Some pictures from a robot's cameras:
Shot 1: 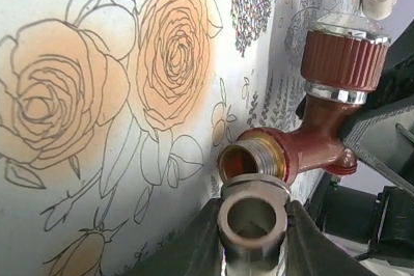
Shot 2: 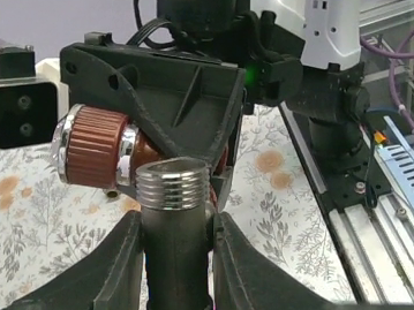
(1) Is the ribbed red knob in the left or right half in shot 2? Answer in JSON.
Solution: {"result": "left"}
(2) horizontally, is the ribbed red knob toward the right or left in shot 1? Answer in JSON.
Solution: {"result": "right"}
